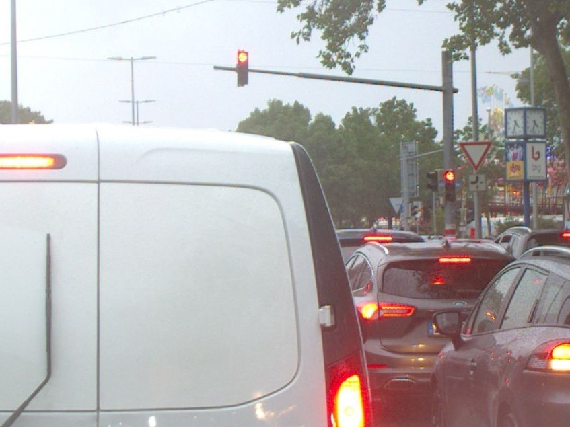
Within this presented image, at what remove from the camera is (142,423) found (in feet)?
18.0

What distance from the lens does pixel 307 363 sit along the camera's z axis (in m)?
5.55

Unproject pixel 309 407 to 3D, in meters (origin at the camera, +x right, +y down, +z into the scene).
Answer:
(0.06, 0.46, 5.54)

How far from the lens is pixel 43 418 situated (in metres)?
5.46

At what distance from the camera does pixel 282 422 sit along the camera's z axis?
5508 mm

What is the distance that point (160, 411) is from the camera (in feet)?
17.9

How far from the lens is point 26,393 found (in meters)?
5.44

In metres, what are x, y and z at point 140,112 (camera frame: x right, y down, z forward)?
(-0.35, -0.24, 5.55)

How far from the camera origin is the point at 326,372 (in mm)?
5551

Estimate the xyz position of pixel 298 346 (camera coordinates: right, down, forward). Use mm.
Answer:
(33, 317, 5513)

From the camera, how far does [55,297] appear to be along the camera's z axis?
5473mm

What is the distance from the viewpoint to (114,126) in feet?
18.0
